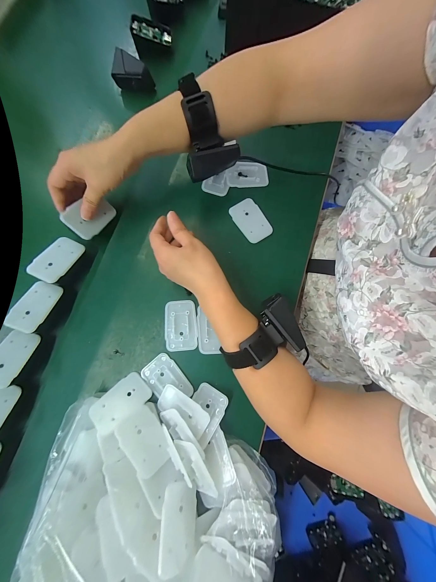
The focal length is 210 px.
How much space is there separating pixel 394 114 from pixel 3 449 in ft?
1.902

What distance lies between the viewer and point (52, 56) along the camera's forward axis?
1.802 ft

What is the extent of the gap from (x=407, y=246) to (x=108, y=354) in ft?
1.155

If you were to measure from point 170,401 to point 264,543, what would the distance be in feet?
0.579

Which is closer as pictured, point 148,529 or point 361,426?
point 361,426

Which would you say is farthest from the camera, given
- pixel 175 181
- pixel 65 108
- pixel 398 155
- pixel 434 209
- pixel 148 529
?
pixel 65 108

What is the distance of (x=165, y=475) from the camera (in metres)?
0.245

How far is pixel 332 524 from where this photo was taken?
44.3 centimetres

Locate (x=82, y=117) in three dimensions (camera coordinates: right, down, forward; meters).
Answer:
(-0.472, -0.604, 0.732)

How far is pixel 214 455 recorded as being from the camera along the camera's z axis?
25.6 cm

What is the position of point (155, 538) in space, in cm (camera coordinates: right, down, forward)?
(-6.4, 25.2, 21.4)

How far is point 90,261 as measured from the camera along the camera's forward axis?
31.9cm

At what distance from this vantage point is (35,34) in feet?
1.614

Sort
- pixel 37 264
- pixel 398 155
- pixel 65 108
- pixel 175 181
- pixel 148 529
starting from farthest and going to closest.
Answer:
pixel 65 108 > pixel 175 181 > pixel 37 264 > pixel 148 529 > pixel 398 155

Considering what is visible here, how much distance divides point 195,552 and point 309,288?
0.358 m

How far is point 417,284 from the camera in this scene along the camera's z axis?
6.96 inches

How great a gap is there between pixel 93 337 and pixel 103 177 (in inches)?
8.30

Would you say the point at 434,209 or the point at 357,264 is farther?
the point at 357,264

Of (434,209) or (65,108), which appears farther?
(65,108)

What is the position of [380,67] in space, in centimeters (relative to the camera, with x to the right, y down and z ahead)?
(14.4, -19.8, 18.6)

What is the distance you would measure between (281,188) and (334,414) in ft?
1.056

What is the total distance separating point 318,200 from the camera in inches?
13.54

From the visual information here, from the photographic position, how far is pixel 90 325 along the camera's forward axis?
29.8 centimetres
